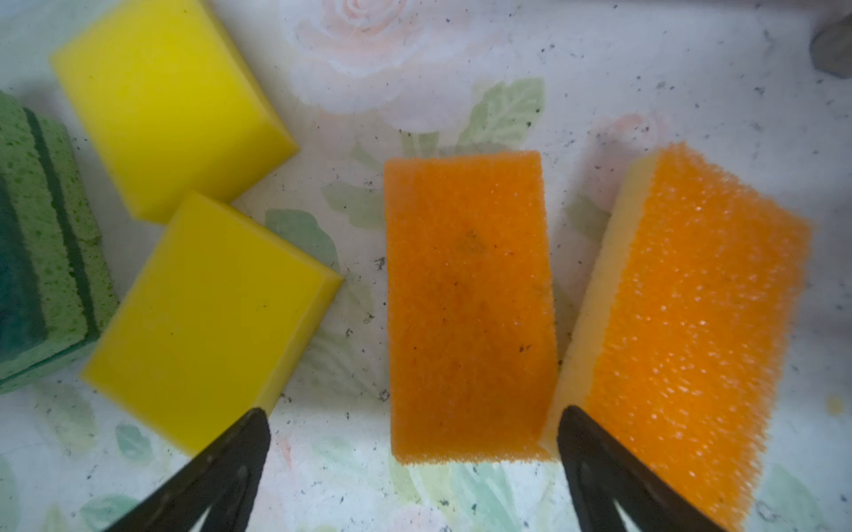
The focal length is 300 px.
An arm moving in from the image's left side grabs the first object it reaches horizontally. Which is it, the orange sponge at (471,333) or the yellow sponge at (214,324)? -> the yellow sponge
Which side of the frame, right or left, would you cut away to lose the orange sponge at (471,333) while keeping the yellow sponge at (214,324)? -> right
